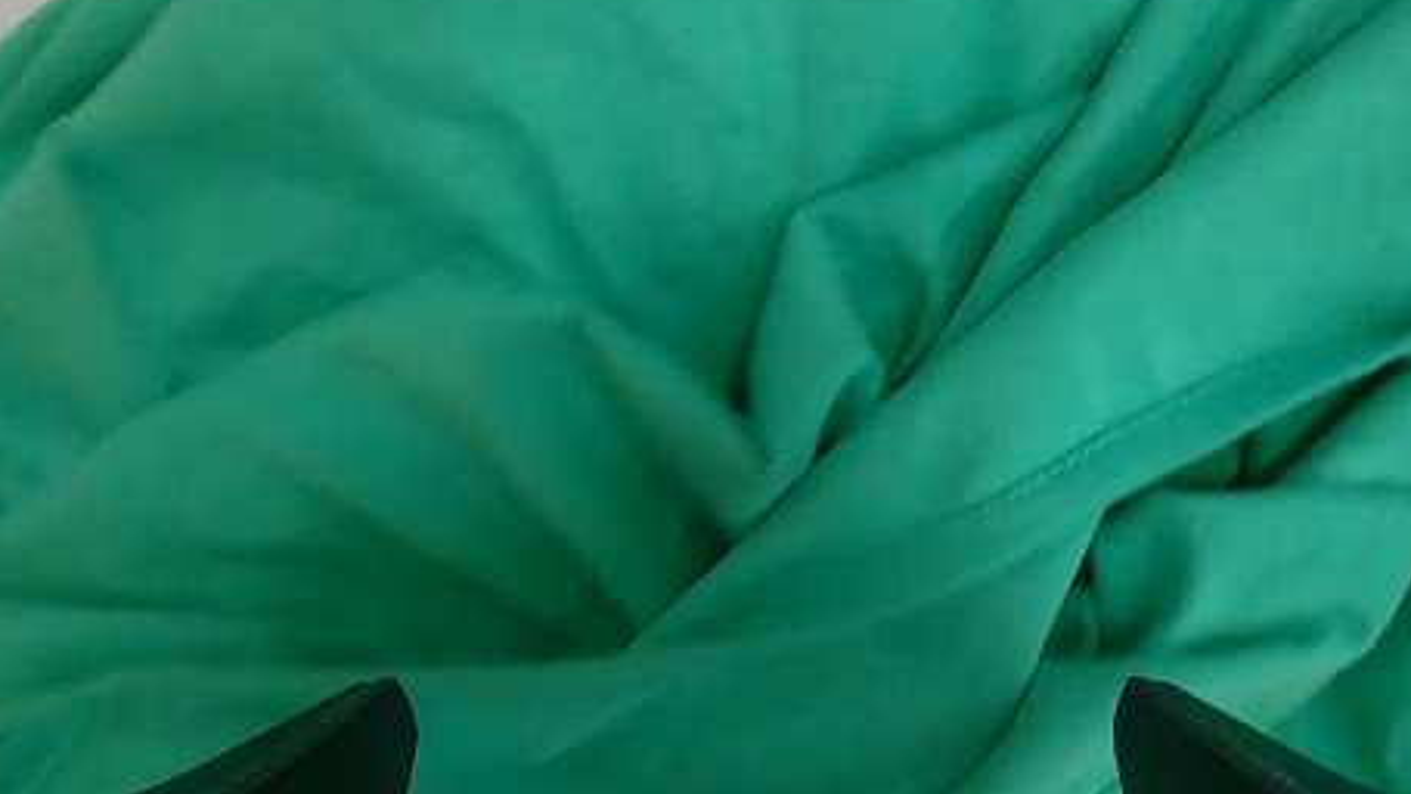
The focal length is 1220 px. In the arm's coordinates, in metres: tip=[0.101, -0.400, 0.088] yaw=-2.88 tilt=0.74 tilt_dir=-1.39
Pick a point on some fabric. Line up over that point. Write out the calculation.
Fabric: at (755, 299)
Spot straight below the gripper: (746, 652)
Gap right in the picture ≈ 0.002 m
Gap up in the picture ≈ 0.052 m
Picture right, in the arm's axes = (cos(yaw), sin(yaw)) = (cos(-2.88), sin(-2.88)) = (-0.966, -0.259)
Picture up, in the arm's axes = (-sin(yaw), cos(yaw)) = (0.259, -0.966)
Move = gap right × picture right + gap up × picture up = 0.002 × (-0.966, -0.259) + 0.052 × (0.259, -0.966) = (0.012, -0.051) m
Target = tip + move = (0.101, -0.400) + (0.012, -0.051) = (0.113, -0.451) m
Length of the move = √(0.012² + (-0.051)²) = 0.052 m
Lined up already (within 0.02 m)? 0.052 ≥ 0.02, so no
